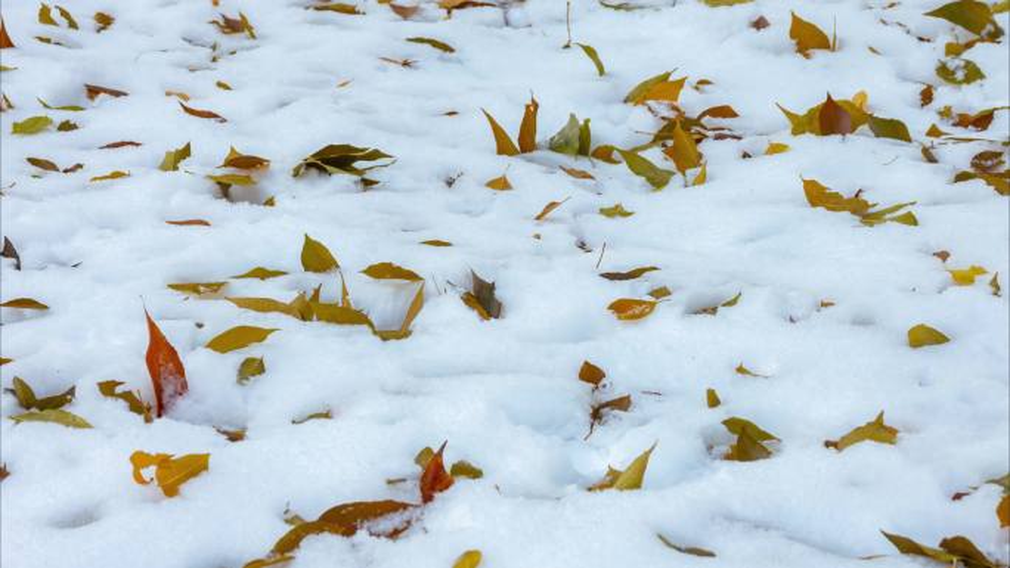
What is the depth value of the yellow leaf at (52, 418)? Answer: ~105.7 centimeters
